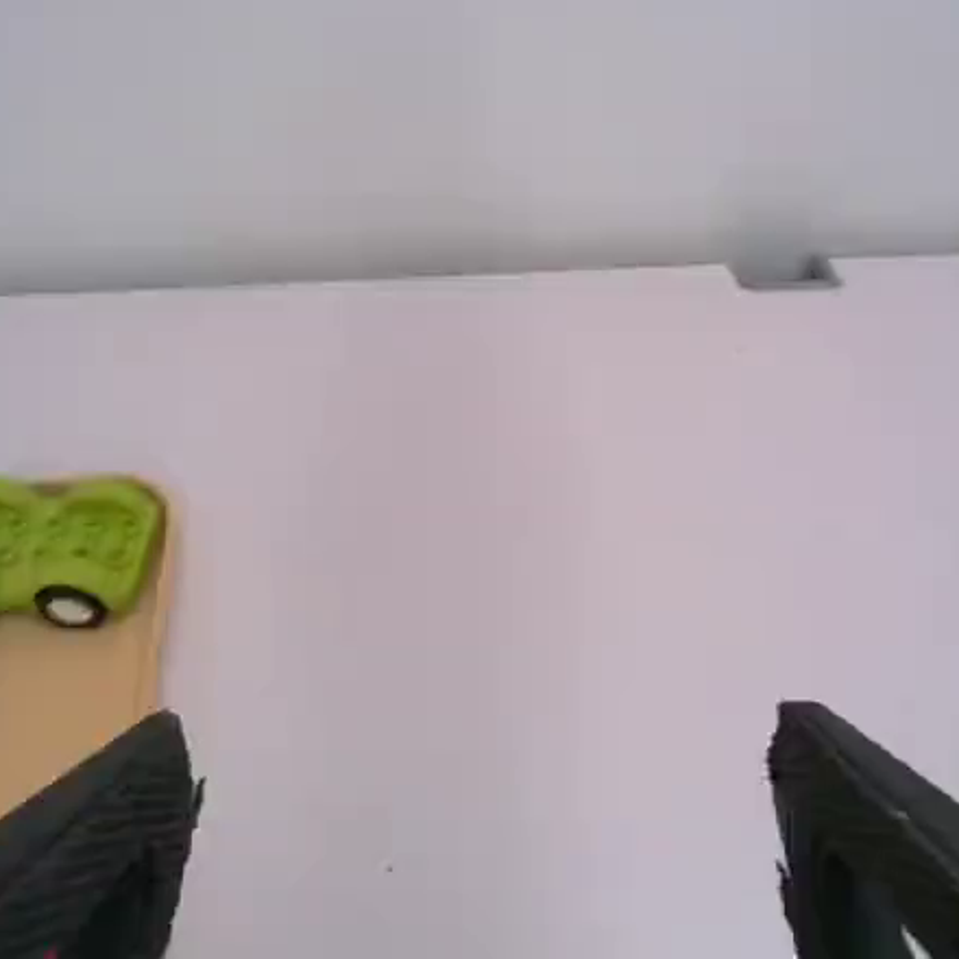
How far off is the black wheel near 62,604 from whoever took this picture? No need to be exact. Around 34cm
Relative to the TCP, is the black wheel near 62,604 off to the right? No
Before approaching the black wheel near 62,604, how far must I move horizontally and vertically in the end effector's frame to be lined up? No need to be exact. Left 17cm, down 14cm
